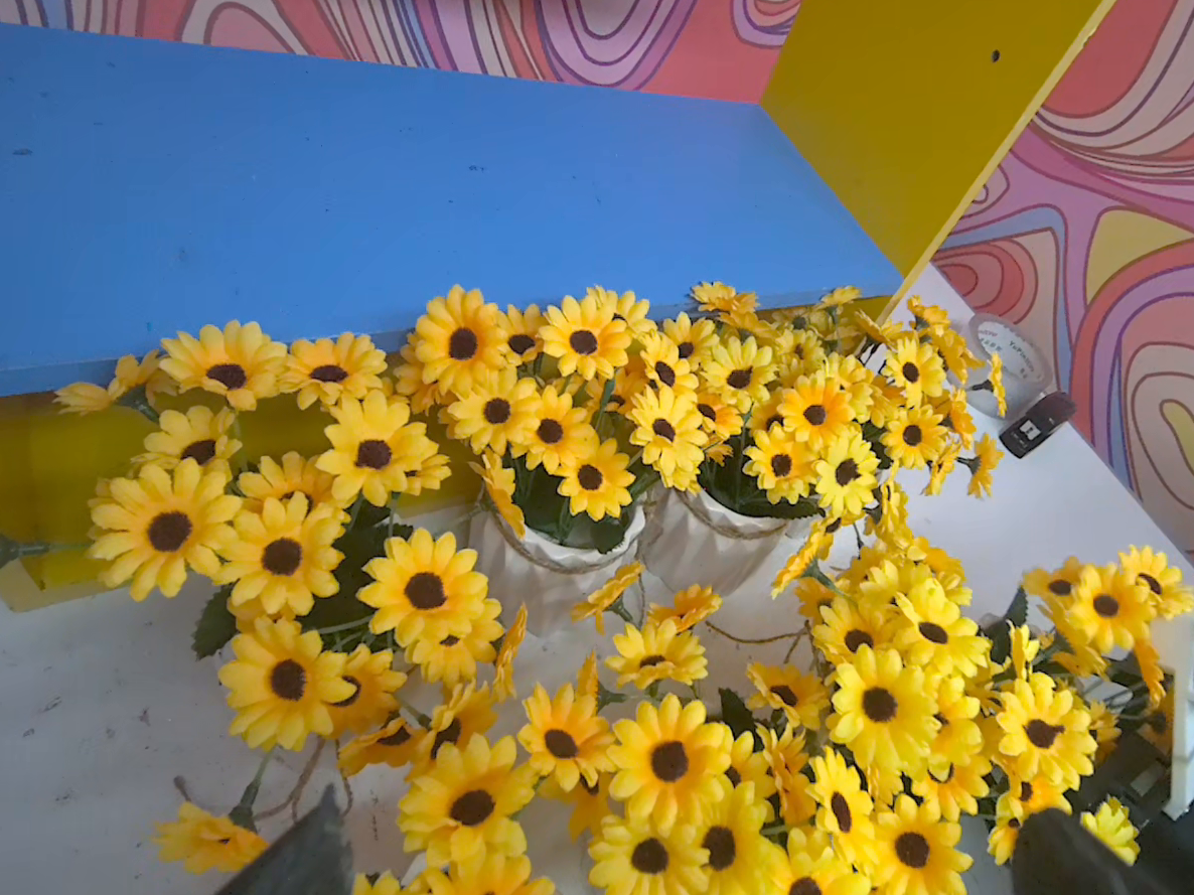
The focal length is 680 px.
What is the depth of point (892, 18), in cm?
44.2
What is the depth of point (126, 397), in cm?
23.3
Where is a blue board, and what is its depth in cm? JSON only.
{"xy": [141, 188], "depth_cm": 27.8}
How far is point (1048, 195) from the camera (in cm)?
77.0
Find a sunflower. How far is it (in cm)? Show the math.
Position in the image: (228, 360)
Edges: (176, 336), (279, 379)
Span in the image = √((279 - 176)² + (379 - 336)²) = 112 px
Physical span ≈ 3.5 cm
Distance = focal length · physical span / span in the image = 680 · 3.5 / 112 = 21.2 cm
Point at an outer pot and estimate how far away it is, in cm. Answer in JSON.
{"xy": [544, 575], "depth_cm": 33.2}
